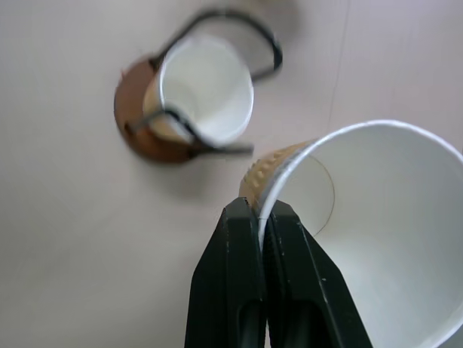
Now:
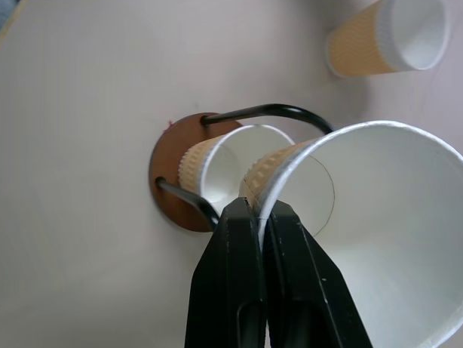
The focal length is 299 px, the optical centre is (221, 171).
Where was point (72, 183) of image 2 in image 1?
[48, 144]
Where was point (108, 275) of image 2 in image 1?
[106, 221]
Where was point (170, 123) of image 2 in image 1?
[122, 71]
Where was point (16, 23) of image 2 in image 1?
out of view
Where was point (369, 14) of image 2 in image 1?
out of view
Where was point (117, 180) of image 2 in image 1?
[88, 133]
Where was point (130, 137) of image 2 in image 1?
[89, 91]
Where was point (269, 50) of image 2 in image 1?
out of view
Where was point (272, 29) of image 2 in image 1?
out of view
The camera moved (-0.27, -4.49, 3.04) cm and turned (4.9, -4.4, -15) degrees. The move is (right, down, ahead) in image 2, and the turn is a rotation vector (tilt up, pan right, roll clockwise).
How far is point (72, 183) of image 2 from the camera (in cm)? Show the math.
Match in image 1: (48, 144)
Lens distortion: small
Without the rotation = (48, 144) rotated by (-4.9, 4.4, 15) degrees = (88, 131)
Parallax in y = 131 − 183 = -52 px
Pixels from centre = 131 − 171 = -40 px
Depth = (focal length × move down − pixels from centre × move ahead) / parallax = (299 × (-4.49) − (-40) × 3.04) / (-52) = (-1342.51 − (-121.6)) / (-52) = -1220.91 / (-52) = 23.5 cm
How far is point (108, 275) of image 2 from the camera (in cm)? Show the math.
Match in image 1: (106, 221)
Lens distortion: small
Without the rotation = (106, 221) rotated by (-4.9, 4.4, 15) degrees = (118, 217)
Parallax in y = 217 − 275 = -58 px
Pixels from centre = 217 − 171 = 46 px
Depth = (focal length × move down − pixels from centre × move ahead) / parallax = (299 × (-4.49) − 46 × 3.04) / (-58) = (-1342.51 − 139.84) / (-58) = -1482.35 / (-58) = 25.6 cm
